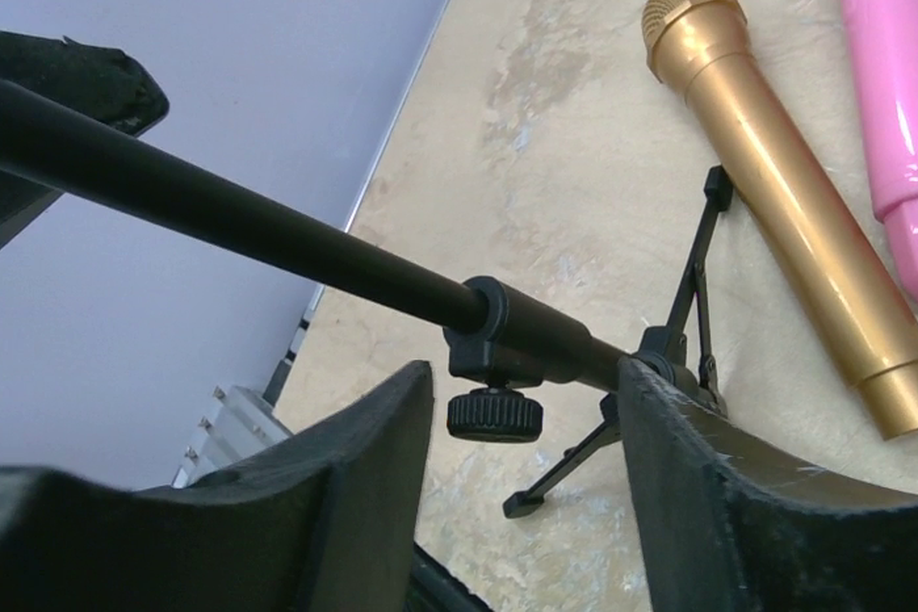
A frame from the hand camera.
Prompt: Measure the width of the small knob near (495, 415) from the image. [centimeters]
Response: 1.2 cm

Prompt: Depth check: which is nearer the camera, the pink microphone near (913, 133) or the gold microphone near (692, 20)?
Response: The pink microphone

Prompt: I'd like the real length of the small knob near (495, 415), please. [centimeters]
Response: 2.2 cm

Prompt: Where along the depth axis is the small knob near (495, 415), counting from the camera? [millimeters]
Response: 130 mm

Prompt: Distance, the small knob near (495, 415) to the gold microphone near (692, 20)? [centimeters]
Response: 22.1 cm

